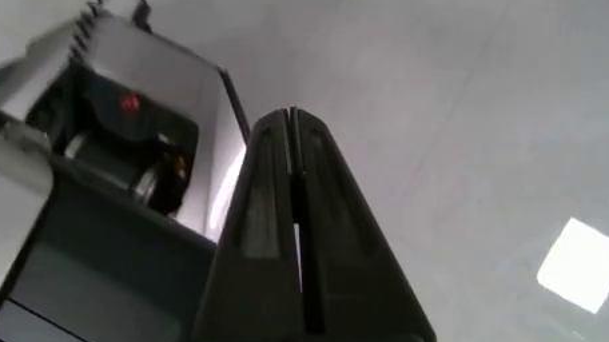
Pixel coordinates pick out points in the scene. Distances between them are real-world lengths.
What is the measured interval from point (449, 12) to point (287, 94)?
1.233 feet

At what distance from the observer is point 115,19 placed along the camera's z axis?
28.67 inches

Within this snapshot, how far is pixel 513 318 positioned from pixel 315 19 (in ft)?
2.567

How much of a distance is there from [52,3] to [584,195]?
124.1cm

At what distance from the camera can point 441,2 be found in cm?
92.7

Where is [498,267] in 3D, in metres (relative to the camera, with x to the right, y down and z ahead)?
(0.415, 0.208, 1.005)

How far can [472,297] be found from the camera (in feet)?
3.344

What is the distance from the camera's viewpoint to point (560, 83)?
942 mm

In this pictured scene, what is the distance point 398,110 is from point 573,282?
515 millimetres

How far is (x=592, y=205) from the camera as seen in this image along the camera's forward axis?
972 millimetres

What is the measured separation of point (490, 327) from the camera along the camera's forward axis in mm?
1029

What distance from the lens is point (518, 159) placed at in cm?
96.3

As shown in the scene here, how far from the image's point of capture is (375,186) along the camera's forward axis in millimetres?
987

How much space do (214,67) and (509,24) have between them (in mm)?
620

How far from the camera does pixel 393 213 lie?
99.5cm

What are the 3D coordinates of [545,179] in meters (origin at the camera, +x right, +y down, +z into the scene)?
(0.497, 0.016, 0.967)

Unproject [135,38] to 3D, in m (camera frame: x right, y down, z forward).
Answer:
(-0.299, -0.235, 0.734)

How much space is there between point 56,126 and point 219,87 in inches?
12.66
